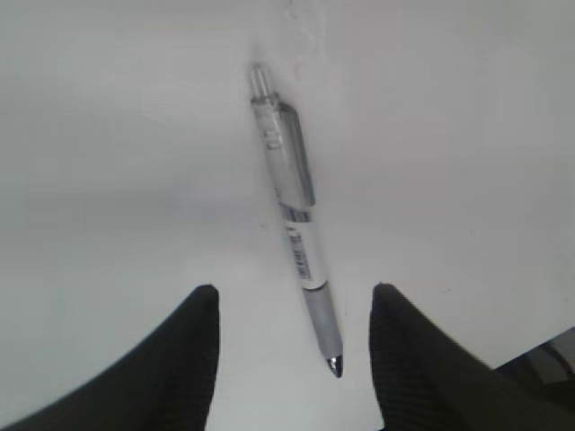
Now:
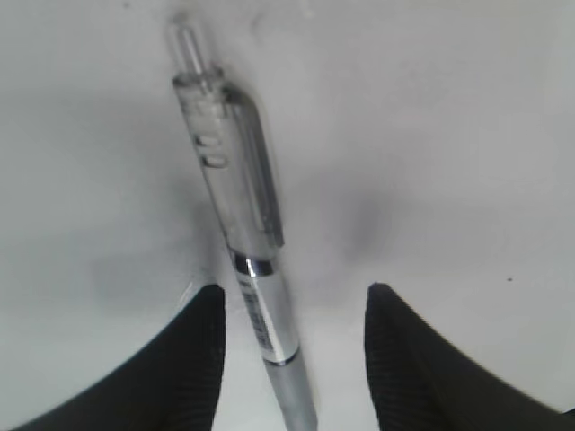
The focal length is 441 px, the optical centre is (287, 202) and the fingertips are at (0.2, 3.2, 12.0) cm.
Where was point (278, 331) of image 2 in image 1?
[314, 265]
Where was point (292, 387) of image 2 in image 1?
[323, 309]
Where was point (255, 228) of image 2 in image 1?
[297, 191]
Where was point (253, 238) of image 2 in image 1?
[296, 198]
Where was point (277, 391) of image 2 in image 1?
[311, 311]
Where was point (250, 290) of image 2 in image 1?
[294, 233]
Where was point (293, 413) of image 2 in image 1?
[324, 332]
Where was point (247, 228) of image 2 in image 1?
[292, 191]
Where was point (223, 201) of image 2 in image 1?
[278, 172]
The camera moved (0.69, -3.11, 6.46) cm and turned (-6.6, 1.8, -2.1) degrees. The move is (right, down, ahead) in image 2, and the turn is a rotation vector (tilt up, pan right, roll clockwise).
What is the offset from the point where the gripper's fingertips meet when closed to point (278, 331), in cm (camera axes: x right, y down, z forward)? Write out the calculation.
Same point in image 1: (314, 265)
Lens distortion: small
Corrected for the turn = (314, 265) rotated by (6.6, -1.8, 2.1) degrees = (299, 214)
Disparity in y = 214 − 331 = -117 px
Pixels from centre = 214 − 202 = 12 px
Depth = (focal length × move down − pixels from centre × move ahead) / disparity = (441 × (-3.11) − 12 × 6.46) / (-117) = (-1371.51 − 77.52) / (-117) = -1449.03 / (-117) = 12.4 cm
Right of the camera = (x − centre x) × depth / focal length = (278 − 287) × 12.4 / 441 = -0.3 cm
Down from the camera = (y − centre y) × depth / focal length = (331 − 202) × 12.4 / 441 = 3.6 cm
From the fingertips = (right, down, depth) − fingertips = (-0.3, 3.6, 12.4) − (0.2, 3.2, 12.0) = (-0.5, 0.4, 0.4) cm
If I closed now, would that point be between the fingertips? yes
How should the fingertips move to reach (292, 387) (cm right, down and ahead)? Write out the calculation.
Same point in image 1: (323, 309)
Lens distortion: small
Corrected for the turn = (323, 309) rotated by (6.6, -1.8, 2.1) degrees = (306, 257)
Disparity in y = 257 − 387 = -130 px
Pixels from centre = 257 − 202 = 55 px
Depth = (focal length × move down − pixels from centre × move ahead) / disparity = (441 × (-3.11) − 55 × 6.46) / (-130) = (-1371.51 − 355.3) / (-130) = -1726.81 / (-130) = 13.3 cm
Right of the camera = (x − centre x) × depth / focal length = (292 − 287) × 13.3 / 441 = 0.2 cm
Down from the camera = (y − centre y) × depth / focal length = (387 − 202) × 13.3 / 441 = 5.6 cm
From the fingertips = (right, down, depth) − fingertips = (0.2, 5.6, 13.3) − (0.2, 3.2, 12.0) = (0.0, 2.4, 1.3) cm
If I closed now, would that point be between the fingertips? no
